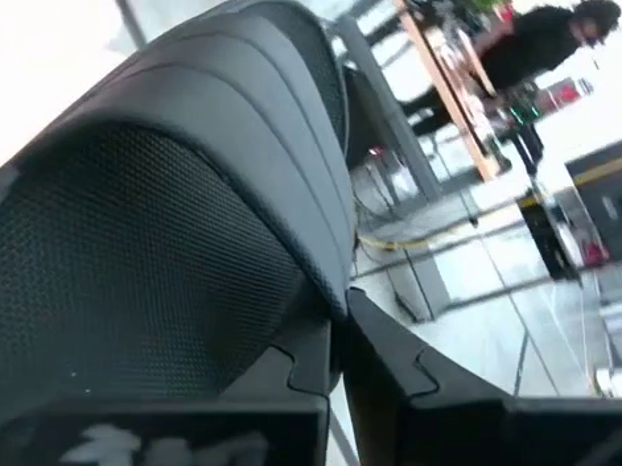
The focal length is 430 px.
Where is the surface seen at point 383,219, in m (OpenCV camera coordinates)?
(0.446, -0.081, 2.681)

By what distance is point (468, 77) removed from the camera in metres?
2.492

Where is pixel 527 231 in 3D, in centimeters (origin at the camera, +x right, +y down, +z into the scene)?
(120.0, -0.7, 242.4)

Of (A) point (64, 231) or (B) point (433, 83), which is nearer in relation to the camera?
(A) point (64, 231)

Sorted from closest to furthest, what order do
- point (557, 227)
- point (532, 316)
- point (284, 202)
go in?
1. point (284, 202)
2. point (557, 227)
3. point (532, 316)

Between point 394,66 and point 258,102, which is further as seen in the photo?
point 394,66

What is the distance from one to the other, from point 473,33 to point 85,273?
2.876 meters

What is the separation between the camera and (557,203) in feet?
7.407

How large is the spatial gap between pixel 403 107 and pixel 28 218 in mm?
2586

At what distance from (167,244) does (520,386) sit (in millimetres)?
4213

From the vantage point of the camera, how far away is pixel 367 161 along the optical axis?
257.1 centimetres

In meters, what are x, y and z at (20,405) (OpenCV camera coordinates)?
(-0.075, 0.045, 0.106)

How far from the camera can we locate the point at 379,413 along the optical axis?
7.0 centimetres

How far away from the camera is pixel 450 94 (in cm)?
225.8

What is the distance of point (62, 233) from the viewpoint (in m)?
0.104

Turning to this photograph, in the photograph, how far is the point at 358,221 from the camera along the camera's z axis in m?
2.664

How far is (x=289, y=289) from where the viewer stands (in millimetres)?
148

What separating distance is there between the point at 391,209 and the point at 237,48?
2650mm

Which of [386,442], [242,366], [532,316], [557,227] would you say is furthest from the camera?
[532,316]

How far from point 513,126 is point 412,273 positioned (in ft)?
3.505

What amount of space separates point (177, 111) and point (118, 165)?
38 millimetres

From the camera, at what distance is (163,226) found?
124mm

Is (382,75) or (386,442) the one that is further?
(382,75)
